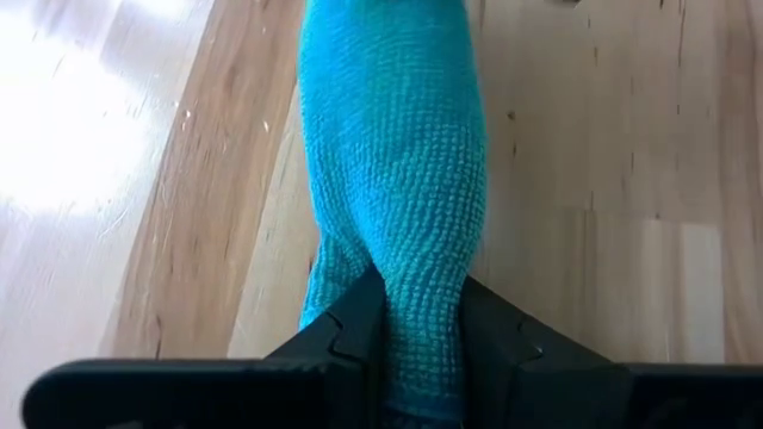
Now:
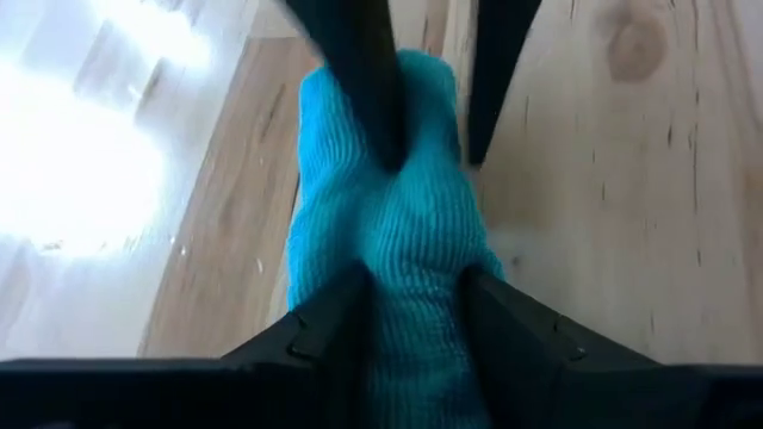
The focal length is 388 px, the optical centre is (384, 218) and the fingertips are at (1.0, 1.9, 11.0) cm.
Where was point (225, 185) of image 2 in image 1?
[228, 52]
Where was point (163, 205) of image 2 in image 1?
[165, 72]
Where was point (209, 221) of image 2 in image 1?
[212, 87]
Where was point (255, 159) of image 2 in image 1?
[258, 28]
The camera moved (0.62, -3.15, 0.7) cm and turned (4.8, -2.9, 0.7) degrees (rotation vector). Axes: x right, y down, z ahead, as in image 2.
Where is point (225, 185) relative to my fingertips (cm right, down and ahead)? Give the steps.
Match in image 1: (228, 52)
Lens distortion: small
Without the rotation = (228, 52) rotated by (-4.8, 2.9, -0.7) degrees = (253, 94)
Shift in y = 94 − 185 = -91 px
Pixels from centre = 94 − 218 = -124 px
Depth = (focal length × move down − pixels from centre × move ahead) / shift = (388 × (-3.15) − (-124) × 0.7) / (-91) = (-1222.2 − (-86.8)) / (-91) = -1135.4 / (-91) = 12.5 cm
Right of the camera = (x − centre x) × depth / focal length = (225 − 384) × 12.5 / 388 = -5.1 cm
Down from the camera = (y − centre y) × depth / focal length = (185 − 218) × 12.5 / 388 = -1.1 cm
From the fingertips = (right, down, depth) − fingertips = (-5.1, -1.1, 12.5) − (1.0, 1.9, 11.0) = (-6.1, -3.0, 1.5) cm
Between the fingers? no
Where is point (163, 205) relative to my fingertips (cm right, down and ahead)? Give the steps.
Match in image 1: (165, 72)
Lens distortion: small
Without the rotation = (165, 72) rotated by (-4.8, 2.9, -0.7) degrees = (194, 114)
Shift in y = 114 − 205 = -91 px
Pixels from centre = 114 − 218 = -104 px
Depth = (focal length × move down − pixels from centre × move ahead) / shift = (388 × (-3.15) − (-104) × 0.7) / (-91) = (-1222.2 − (-72.8)) / (-91) = -1149.4 / (-91) = 12.6 cm
Right of the camera = (x − centre x) × depth / focal length = (163 − 384) × 12.6 / 388 = -7.2 cm
Down from the camera = (y − centre y) × depth / focal length = (205 − 218) × 12.6 / 388 = -0.4 cm
From the fingertips = (right, down, depth) − fingertips = (-7.2, -0.4, 12.6) − (1.0, 1.9, 11.0) = (-8.2, -2.3, 1.6) cm
Between the fingers? no
